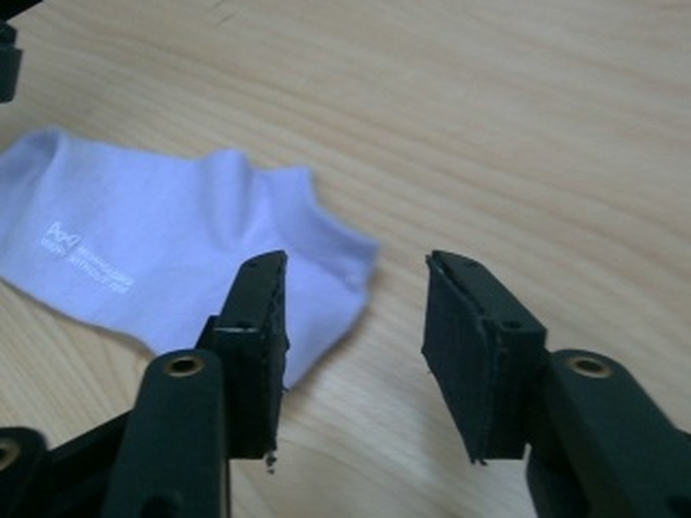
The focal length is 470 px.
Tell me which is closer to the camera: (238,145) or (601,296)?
(601,296)

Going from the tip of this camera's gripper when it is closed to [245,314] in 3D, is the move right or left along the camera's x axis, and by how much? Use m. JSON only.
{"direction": "left", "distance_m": 0.019}

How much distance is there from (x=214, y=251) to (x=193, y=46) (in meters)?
0.163

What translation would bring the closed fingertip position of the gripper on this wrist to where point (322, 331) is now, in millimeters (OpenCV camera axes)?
(-9, 15, 26)

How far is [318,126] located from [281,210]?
0.058 metres

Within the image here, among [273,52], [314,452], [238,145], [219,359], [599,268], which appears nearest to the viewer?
[219,359]

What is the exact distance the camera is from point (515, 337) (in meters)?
0.072

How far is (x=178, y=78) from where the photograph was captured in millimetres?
248

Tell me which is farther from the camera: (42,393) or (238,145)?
(238,145)

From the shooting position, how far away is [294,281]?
152 mm

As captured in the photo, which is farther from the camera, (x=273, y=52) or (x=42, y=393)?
(x=273, y=52)

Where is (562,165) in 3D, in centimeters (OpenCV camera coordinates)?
(8.0, -3.5, 17.7)

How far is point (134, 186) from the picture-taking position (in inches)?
7.68

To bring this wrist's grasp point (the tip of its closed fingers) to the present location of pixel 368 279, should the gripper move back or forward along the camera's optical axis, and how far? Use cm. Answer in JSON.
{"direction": "forward", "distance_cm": 4.2}

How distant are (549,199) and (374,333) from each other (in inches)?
3.13

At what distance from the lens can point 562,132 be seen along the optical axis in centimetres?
18.7

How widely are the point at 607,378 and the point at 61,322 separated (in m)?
0.167

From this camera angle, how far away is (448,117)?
0.201 meters

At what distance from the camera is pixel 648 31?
0.717 ft

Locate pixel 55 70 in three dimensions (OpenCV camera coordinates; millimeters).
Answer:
(-176, -115, 273)

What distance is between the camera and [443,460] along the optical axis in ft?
0.399

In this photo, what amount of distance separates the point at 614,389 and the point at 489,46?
0.204 meters

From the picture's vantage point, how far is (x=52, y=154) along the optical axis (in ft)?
0.656

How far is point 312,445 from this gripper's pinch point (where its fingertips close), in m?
0.048

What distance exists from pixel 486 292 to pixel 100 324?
5.09 inches

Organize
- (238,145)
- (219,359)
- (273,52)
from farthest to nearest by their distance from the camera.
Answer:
(273,52) > (238,145) > (219,359)

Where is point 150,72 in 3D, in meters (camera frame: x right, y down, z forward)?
(-0.110, -0.105, 0.256)
